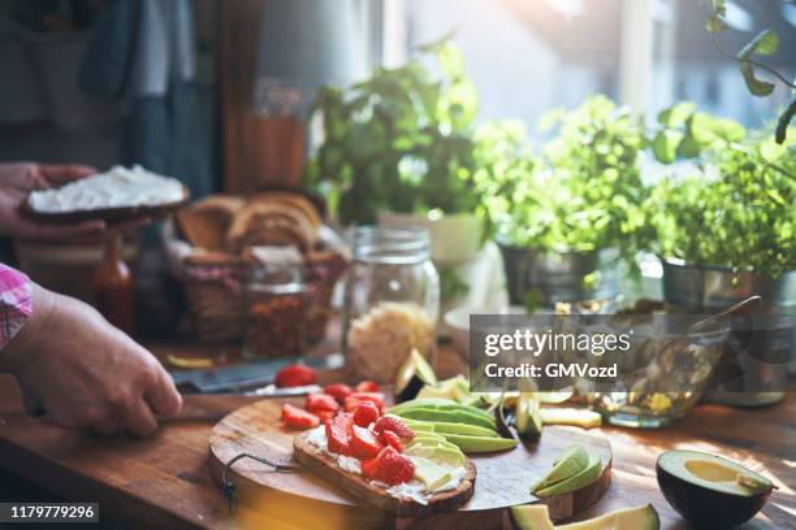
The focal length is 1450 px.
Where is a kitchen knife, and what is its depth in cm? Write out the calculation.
Pixel: (245, 374)
Endpoints: (176, 385), (342, 359)
Span in pixels = sqrt((342 - 176)**2 + (385 - 359)**2) = 168 px
Actual span ~ 17.5 cm
Distance = focal length * actual span / span in pixels = 1450 * 17.5 / 168 = 151.0 cm
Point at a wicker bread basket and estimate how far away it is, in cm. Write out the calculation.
Pixel: (230, 289)
Endpoints: (185, 290), (336, 283)
Span in pixels = sqrt((336 - 185)**2 + (290 - 283)**2) = 151 px
Actual span ~ 17.6 cm
Distance = focal length * actual span / span in pixels = 1450 * 17.6 / 151 = 169.0 cm
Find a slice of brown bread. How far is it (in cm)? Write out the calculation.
Pixel: (377, 491)
Endpoints: (293, 455), (462, 505)
Span in pixels = sqrt((462 - 293)**2 + (505 - 455)**2) = 176 px
Actual span ~ 14.2 cm
Distance = focal length * actual span / span in pixels = 1450 * 14.2 / 176 = 117.0 cm
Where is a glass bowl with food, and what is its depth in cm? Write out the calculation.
Pixel: (652, 364)
Endpoints: (584, 399), (727, 325)
Span in pixels = sqrt((727 - 584)**2 + (399 - 325)**2) = 161 px
Actual span ~ 15.1 cm
Distance = focal length * actual span / span in pixels = 1450 * 15.1 / 161 = 136.0 cm
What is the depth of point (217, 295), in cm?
167.5
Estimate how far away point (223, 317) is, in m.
1.69
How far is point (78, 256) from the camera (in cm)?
168.1
